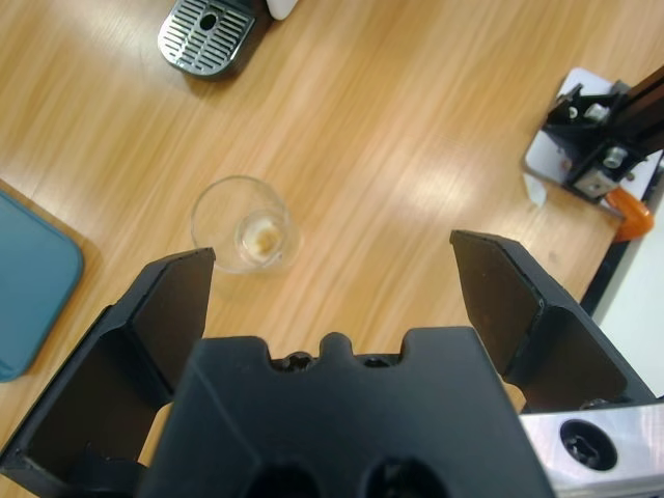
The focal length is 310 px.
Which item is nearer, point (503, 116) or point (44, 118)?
point (503, 116)

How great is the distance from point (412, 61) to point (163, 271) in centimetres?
32.3

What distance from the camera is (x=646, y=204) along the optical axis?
0.940 feet

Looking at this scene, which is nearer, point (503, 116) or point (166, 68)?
point (503, 116)

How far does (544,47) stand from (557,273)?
22.4cm

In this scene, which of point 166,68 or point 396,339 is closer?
point 396,339

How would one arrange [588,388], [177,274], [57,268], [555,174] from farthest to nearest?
1. [57,268]
2. [555,174]
3. [177,274]
4. [588,388]

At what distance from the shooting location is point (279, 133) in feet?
1.01

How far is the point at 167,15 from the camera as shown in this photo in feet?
1.06

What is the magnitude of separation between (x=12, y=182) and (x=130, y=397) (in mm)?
409

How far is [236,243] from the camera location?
307mm

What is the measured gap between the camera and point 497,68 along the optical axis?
30.0cm

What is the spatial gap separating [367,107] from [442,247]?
6.18 inches

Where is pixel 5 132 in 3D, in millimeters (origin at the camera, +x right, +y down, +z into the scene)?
(-371, -153, 327)

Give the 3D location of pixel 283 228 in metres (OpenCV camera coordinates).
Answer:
(-0.054, -0.040, 0.305)

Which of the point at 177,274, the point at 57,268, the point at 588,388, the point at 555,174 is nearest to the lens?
the point at 588,388

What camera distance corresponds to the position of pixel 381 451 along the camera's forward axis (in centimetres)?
4.1

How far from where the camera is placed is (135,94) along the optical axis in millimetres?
320

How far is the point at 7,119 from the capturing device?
0.33 metres

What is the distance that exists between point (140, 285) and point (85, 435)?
0.124 ft

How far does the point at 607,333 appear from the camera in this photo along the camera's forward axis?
283 mm

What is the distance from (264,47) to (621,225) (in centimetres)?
39.1

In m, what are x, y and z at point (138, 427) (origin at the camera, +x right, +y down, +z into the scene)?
(-0.052, 0.041, 0.079)
